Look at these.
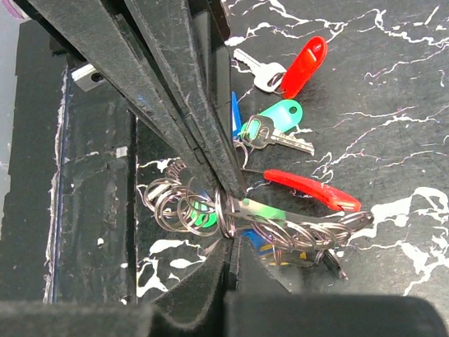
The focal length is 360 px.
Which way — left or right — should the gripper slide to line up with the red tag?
right
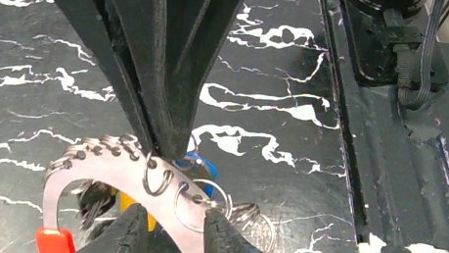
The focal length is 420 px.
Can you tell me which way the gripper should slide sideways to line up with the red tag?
left
